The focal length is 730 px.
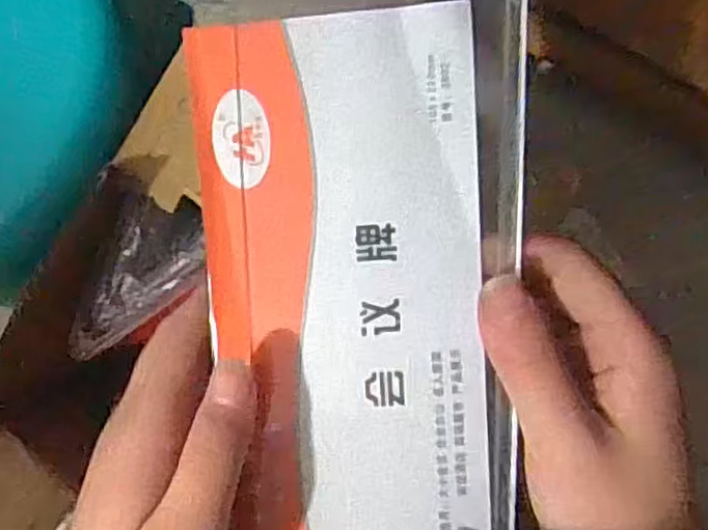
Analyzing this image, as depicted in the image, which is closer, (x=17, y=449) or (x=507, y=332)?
(x=507, y=332)

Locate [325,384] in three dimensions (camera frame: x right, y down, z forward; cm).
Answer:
(-0.9, 3.9, 24.0)

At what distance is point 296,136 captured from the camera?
231 mm

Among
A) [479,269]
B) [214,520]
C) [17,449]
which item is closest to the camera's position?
[214,520]

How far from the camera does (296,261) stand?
23.6cm

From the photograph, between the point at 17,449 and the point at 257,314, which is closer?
the point at 257,314

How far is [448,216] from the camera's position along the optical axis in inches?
9.14

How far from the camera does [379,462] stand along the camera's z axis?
0.243 metres

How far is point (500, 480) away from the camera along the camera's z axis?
0.241 meters

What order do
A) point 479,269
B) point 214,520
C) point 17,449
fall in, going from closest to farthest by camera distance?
point 214,520, point 479,269, point 17,449

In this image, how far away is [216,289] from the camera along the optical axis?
9.26 inches

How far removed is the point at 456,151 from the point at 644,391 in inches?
3.62

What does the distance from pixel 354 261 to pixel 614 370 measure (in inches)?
3.37

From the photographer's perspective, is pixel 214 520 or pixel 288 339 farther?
pixel 288 339

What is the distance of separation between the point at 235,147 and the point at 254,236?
2.9 cm

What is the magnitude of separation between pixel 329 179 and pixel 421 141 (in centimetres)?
3.1

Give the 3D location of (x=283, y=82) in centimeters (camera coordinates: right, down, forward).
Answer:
(-2.2, -5.6, 22.9)

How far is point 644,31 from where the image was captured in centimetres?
45.9

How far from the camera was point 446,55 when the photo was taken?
0.742 ft

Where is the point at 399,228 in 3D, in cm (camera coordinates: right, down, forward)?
(1.4, -1.1, 23.3)

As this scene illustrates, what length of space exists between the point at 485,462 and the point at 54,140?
0.902 feet

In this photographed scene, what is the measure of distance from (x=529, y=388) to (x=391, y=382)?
43mm

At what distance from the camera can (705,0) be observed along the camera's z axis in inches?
17.04
